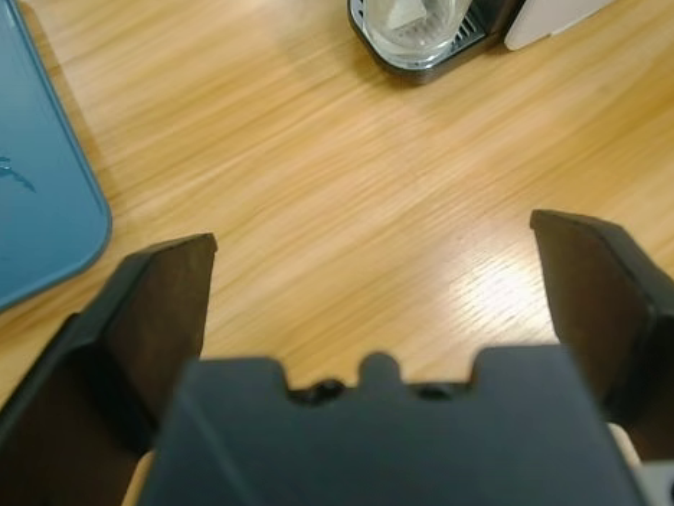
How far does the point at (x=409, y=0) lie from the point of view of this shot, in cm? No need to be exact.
The depth is 24 centimeters.
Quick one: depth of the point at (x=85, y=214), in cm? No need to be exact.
About 29 centimeters from the camera.
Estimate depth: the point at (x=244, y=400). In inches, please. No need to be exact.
Roughly 2 inches.
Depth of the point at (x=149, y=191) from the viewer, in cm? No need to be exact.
Around 29 centimeters.
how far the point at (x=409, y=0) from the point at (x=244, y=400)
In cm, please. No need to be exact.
About 25 centimeters.
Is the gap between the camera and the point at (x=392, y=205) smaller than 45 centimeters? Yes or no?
Yes
